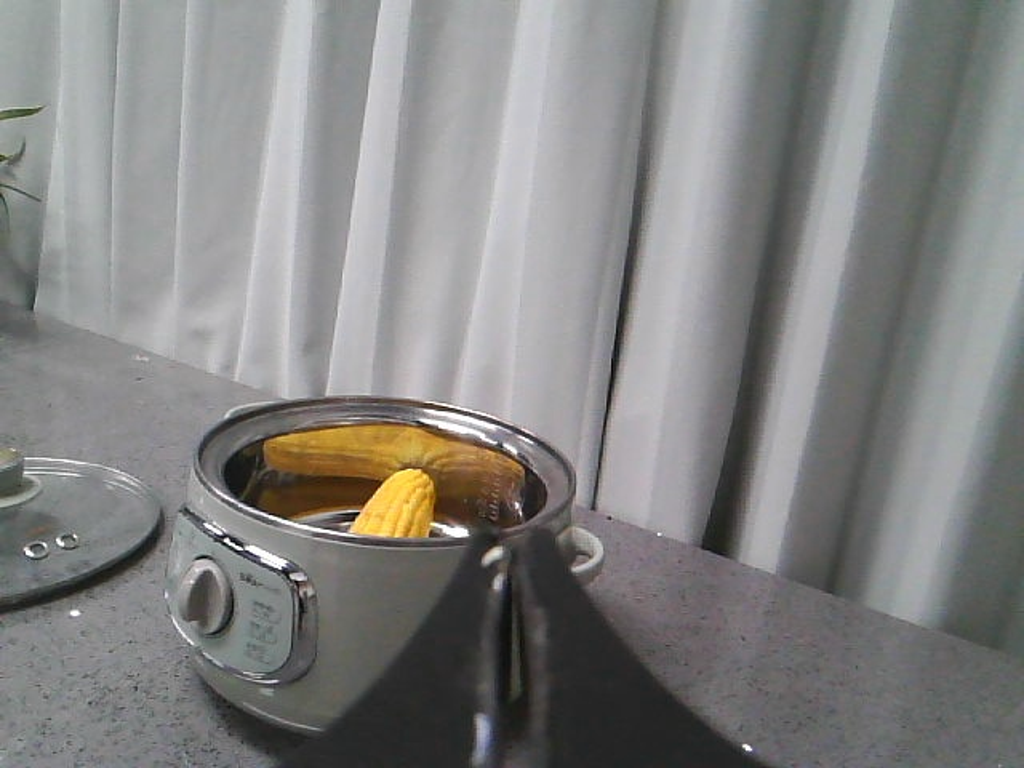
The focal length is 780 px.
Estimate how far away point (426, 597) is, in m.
0.39
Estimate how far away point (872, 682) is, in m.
0.57
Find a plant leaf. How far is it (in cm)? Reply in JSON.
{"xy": [18, 112], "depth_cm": 116.4}
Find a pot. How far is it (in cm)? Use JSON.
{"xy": [368, 599], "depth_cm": 38.5}
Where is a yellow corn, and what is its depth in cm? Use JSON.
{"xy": [396, 503], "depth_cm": 50.1}
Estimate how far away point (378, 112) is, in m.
0.86
